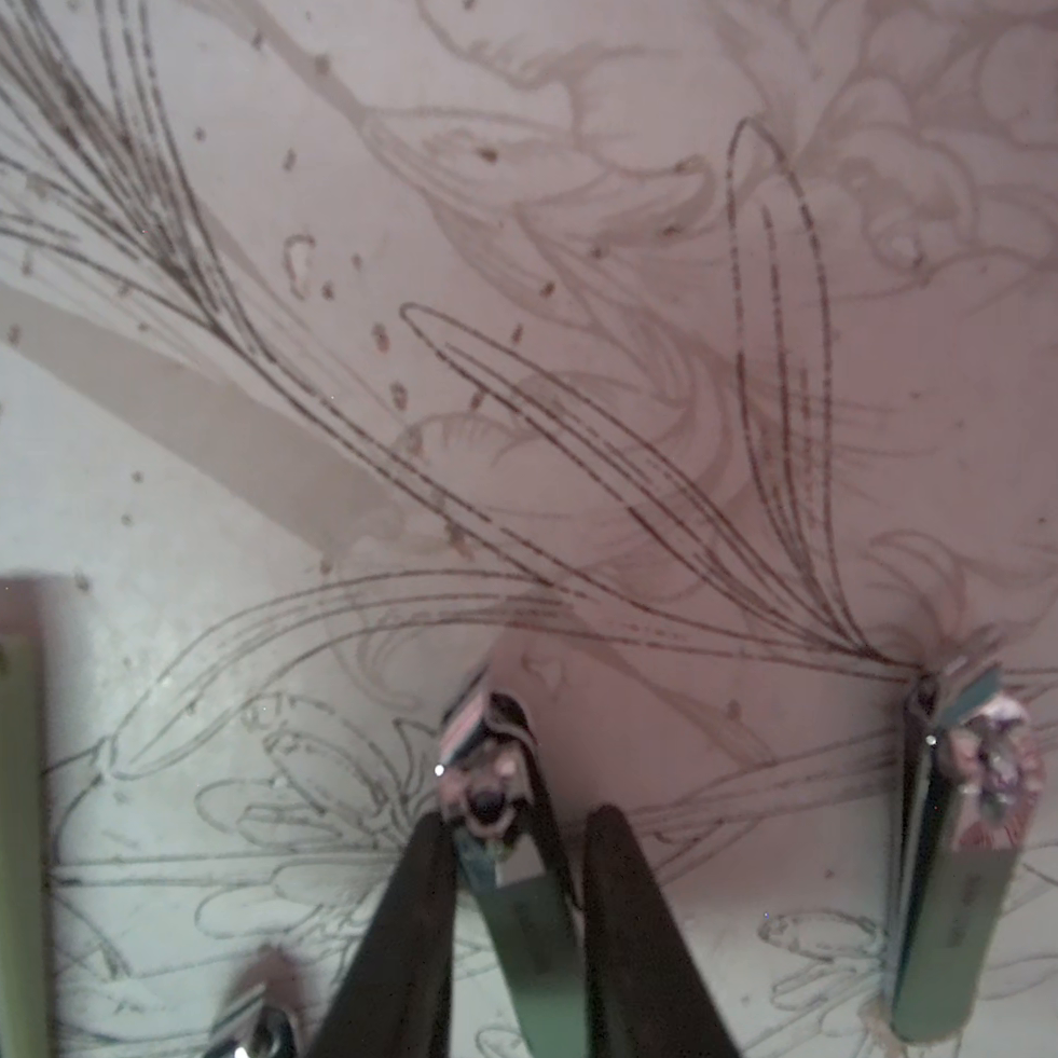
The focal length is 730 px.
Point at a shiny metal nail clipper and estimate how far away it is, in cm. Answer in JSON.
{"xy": [973, 758], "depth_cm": 8.5}
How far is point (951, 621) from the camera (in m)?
0.10
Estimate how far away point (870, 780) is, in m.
0.10
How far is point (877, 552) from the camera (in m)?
0.09
